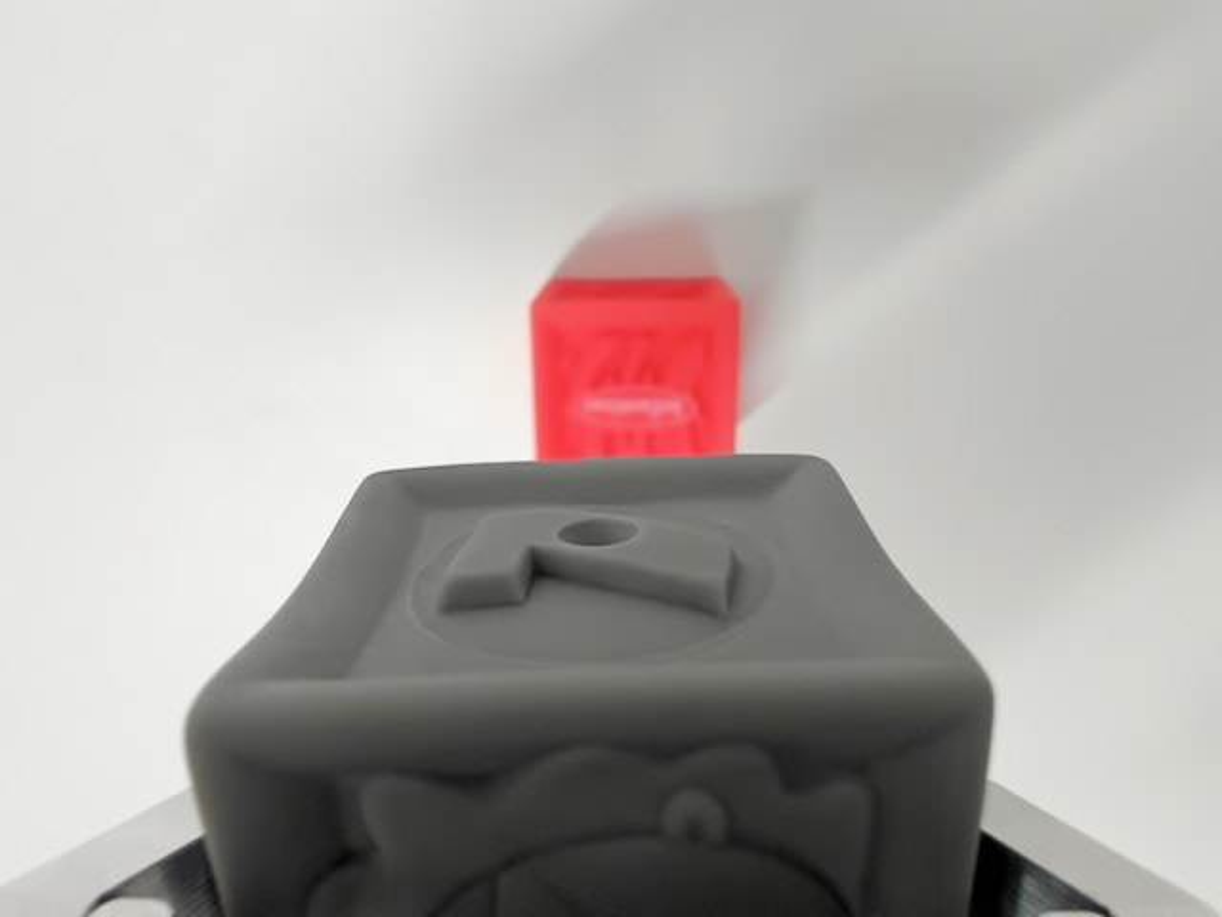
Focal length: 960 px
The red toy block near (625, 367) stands 54 mm high.
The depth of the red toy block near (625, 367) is 250 mm.
